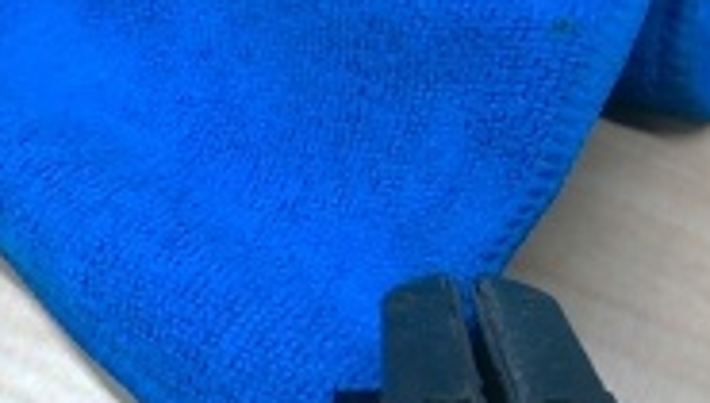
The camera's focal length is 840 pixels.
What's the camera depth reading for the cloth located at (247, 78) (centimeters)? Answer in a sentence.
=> That's 16.7 cm.
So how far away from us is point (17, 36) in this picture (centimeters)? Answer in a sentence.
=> It's roughly 19.0 cm from the lens.
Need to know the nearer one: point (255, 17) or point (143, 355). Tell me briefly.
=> point (143, 355)
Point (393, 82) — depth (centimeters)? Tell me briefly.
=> Approximately 14.4 cm.
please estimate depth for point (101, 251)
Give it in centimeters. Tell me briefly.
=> 14.5 cm.
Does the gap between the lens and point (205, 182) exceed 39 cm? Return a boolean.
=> False
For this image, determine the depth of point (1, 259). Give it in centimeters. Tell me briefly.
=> Estimated at 16.7 cm.
